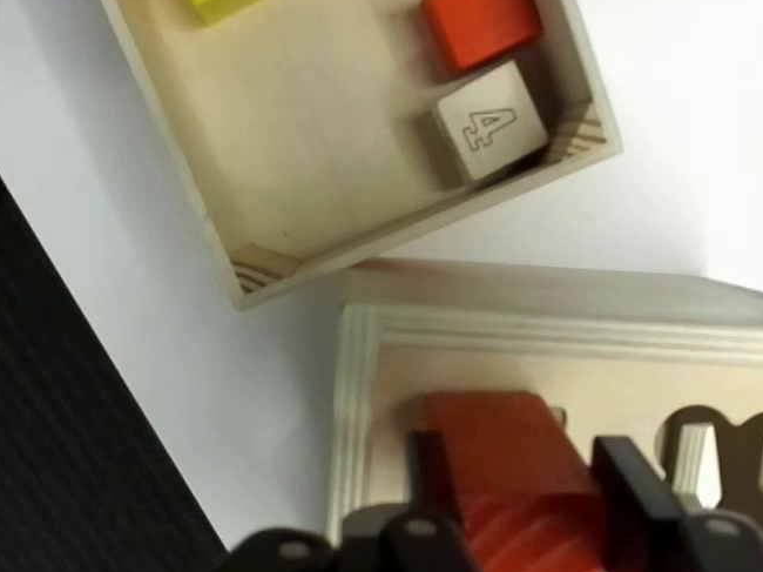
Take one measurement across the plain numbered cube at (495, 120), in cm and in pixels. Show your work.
Real span ≈ 3.1 cm
Endpoints: (449, 143), (533, 103)
Span in the image = √((533 − 449)² + (143 − 103)²) = 93 px
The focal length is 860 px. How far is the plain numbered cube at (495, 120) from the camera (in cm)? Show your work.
Distance = focal length × real span / span in the image = 860 × 3.1 / 93 = 28.7 cm
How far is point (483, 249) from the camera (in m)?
0.335
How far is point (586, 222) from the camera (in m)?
0.331
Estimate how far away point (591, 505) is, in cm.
15.4
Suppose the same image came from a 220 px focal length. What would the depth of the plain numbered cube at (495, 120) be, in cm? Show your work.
Distance = focal length × real span / span in the image = 220 × 3.1 / 93 = 7.3 cm
